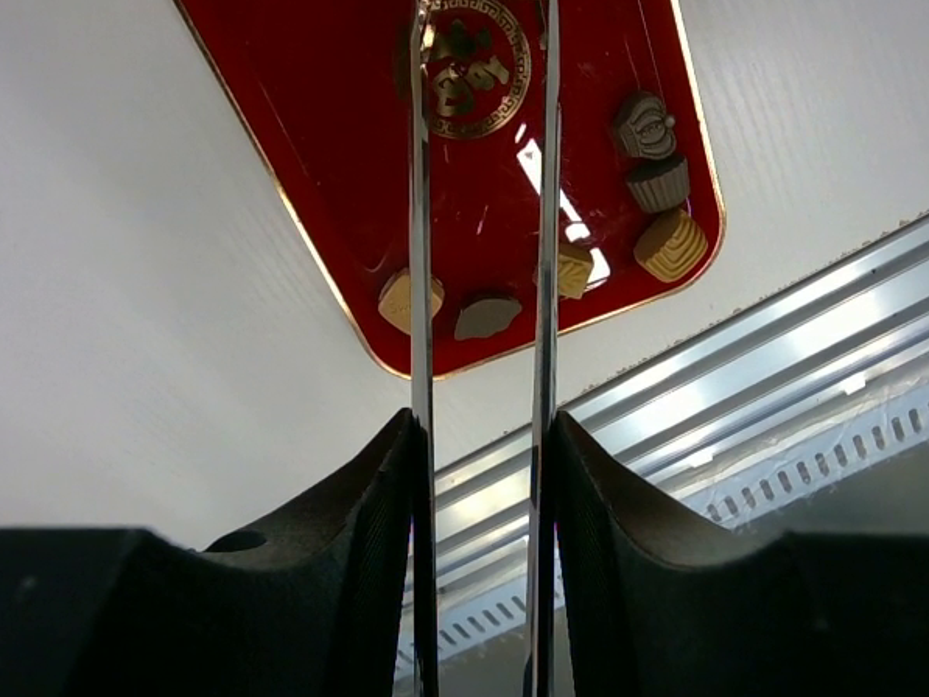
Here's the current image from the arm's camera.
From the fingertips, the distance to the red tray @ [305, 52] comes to 17.5 cm.
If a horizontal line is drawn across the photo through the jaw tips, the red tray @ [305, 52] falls above it.
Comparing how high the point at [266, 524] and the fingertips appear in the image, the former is lower.
